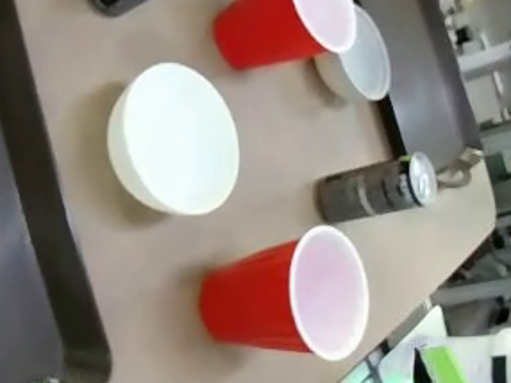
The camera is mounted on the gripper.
1. Depth reading at the red cup seen at column 293, row 296 (cm)? Answer in a sentence.
In this image, the depth of the red cup seen at column 293, row 296 is roughly 42.1 centimeters.
2. Work out how far the white bowl seen at column 170, row 135 is from the red cup seen at column 293, row 296. Answer in cm. Reply in plain English.
Straight-line distance, the white bowl seen at column 170, row 135 to the red cup seen at column 293, row 296: 14.1 centimeters.
3. Give me the longest visible dimension of the red cup seen at column 293, row 296. Answer in cm. Answer in a sentence.
Taking its longest dimension, the red cup seen at column 293, row 296 measures about 12.4 centimeters.
